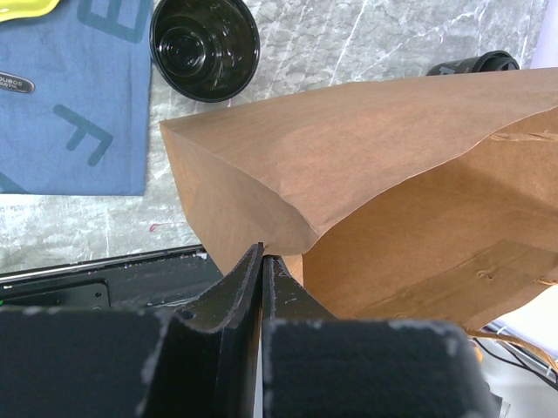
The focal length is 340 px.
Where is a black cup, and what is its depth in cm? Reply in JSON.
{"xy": [204, 39], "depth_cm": 34.8}
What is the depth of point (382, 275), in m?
0.27
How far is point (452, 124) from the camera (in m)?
0.16
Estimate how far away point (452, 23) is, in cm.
51.2
